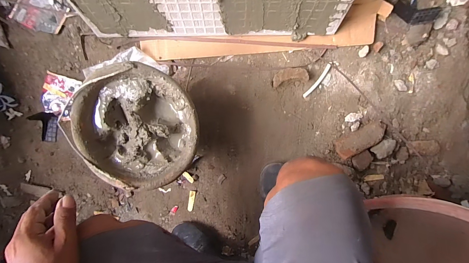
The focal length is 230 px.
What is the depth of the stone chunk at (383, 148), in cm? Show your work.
Endpoints: (375, 155), (396, 141)
True span ≈ 6.8 cm
Apparent span = √((396 - 375)² + (155 - 141)²) = 25 px
Depth = focal length · true span / apparent span = 230 · 6.8 / 25 = 62.6 cm
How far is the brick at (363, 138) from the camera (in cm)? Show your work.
Endpoints: (335, 151), (386, 127)
True span ≈ 14.7 cm
Apparent span = √((386 - 335)² + (151 - 127)²) = 56 px
Depth = focal length · true span / apparent span = 230 · 14.7 / 56 = 60.4 cm
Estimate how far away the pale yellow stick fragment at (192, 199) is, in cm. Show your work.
Endpoints: (193, 190), (189, 211)
True span ≈ 6.1 cm
Apparent span = √((193 - 189)² + (211 - 190)²) = 21 px
Depth = focal length · true span / apparent span = 230 · 6.1 / 21 = 66.8 cm
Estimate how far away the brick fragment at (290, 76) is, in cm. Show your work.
Endpoints: (272, 80), (308, 72)
True span ≈ 9.3 cm
Apparent span = √((308 - 272)² + (80 - 72)²) = 37 px
Depth = focal length · true span / apparent span = 230 · 9.3 / 37 = 57.8 cm
